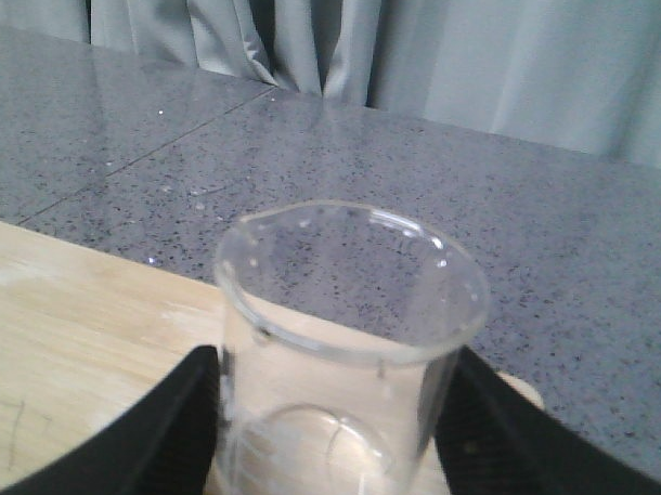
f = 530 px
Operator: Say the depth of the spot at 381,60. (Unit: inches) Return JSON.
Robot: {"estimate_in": 18.7}
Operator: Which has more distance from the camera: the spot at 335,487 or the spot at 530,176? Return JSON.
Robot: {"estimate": "spot at 530,176"}
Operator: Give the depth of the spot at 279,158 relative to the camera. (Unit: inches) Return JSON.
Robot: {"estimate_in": 13.4}
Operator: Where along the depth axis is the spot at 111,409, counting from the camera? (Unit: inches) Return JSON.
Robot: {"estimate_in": 5.3}
